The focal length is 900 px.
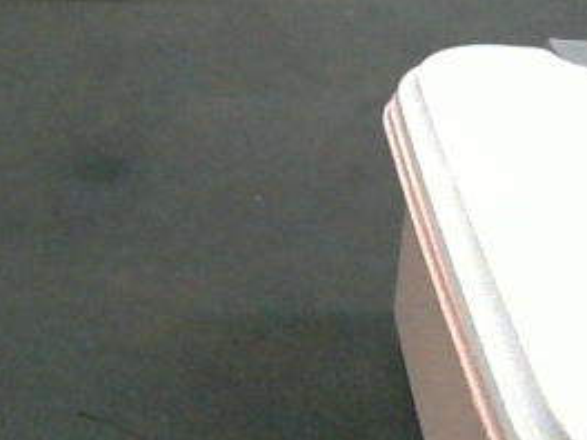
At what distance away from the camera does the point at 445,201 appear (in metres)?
0.37

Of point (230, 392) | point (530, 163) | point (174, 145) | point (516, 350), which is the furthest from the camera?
point (174, 145)

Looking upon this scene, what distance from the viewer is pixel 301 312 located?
54.9 centimetres

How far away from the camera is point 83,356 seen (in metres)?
0.49

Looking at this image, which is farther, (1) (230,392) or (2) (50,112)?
(2) (50,112)

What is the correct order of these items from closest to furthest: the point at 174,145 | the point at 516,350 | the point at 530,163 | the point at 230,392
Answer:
the point at 516,350, the point at 530,163, the point at 230,392, the point at 174,145

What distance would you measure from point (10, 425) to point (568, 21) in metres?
0.82

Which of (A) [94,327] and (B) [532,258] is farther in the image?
(A) [94,327]

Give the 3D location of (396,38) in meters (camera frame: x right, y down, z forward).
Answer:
(0.107, -0.192, 0.965)

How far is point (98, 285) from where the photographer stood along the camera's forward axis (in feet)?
1.81

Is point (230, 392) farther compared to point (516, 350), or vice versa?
point (230, 392)

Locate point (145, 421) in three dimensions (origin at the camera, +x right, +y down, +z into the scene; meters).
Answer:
(-0.077, 0.104, 0.457)

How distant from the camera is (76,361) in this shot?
0.49 meters

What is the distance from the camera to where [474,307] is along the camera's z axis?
1.026 ft

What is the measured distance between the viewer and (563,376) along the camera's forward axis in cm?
27.0

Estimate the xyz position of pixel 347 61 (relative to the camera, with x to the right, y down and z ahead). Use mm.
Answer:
(52, -158, 903)

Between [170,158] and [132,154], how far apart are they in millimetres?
30

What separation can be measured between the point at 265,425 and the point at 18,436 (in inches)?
4.96

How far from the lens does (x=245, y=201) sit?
0.66 metres

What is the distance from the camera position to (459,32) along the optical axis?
3.232ft

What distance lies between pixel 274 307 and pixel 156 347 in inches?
3.19

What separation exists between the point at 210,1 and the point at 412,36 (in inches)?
9.17

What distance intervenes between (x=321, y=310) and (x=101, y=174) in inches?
8.70
